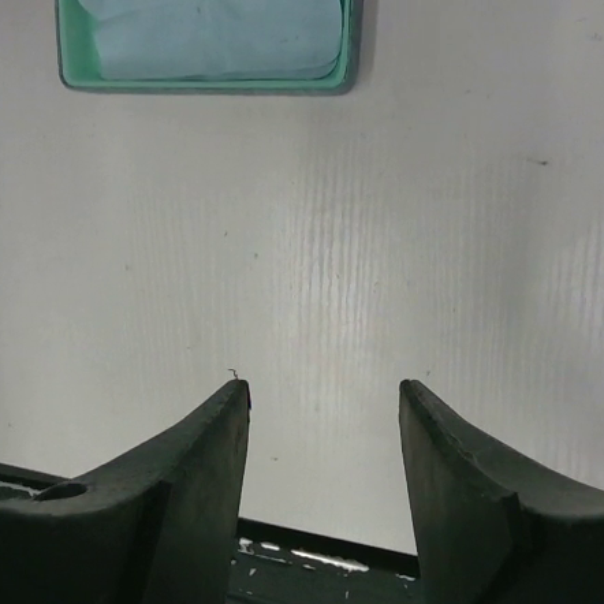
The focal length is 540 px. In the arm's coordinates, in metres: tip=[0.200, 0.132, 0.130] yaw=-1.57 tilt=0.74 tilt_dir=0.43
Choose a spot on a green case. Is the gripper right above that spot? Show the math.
Green case: pixel (77, 53)
Spot straight below the gripper: (413, 312)
Gap right in the picture ≈ -0.180 m
Gap up in the picture ≈ 0.128 m
Picture right, in the arm's axes = (cos(yaw), sin(yaw)) = (cos(-1.57), sin(-1.57)) = (0.001, -1.000)
Picture up, in the arm's axes = (-sin(yaw), cos(yaw)) = (1.000, 0.001)
Move = gap right * picture right + gap up * picture up = -0.180 * (0.001, -1.000) + 0.128 * (1.000, 0.001) = (0.128, 0.180) m
Target = tip + move = (0.200, 0.132) + (0.128, 0.180) = (0.328, 0.312) m
Length of the move = sqrt(0.128^2 + 0.180^2) = 0.221 m
Lined up (within 0.02 m)? 0.221 >= 0.02, so no
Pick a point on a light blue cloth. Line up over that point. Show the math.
Light blue cloth: pixel (146, 40)
Spot straight below the gripper: (413, 312)
Gap right in the picture ≈ -0.143 m
Gap up in the picture ≈ 0.134 m
Picture right, in the arm's axes = (cos(yaw), sin(yaw)) = (cos(-1.57), sin(-1.57)) = (0.001, -1.000)
Picture up, in the arm's axes = (-sin(yaw), cos(yaw)) = (1.000, 0.001)
Move = gap right * picture right + gap up * picture up = -0.143 * (0.001, -1.000) + 0.134 * (1.000, 0.001) = (0.134, 0.143) m
Target = tip + move = (0.200, 0.132) + (0.134, 0.143) = (0.334, 0.275) m
Length of the move = sqrt(0.134^2 + 0.143^2) = 0.196 m
Lined up to begin with (within 0.02 m)? 0.196 >= 0.02, so no
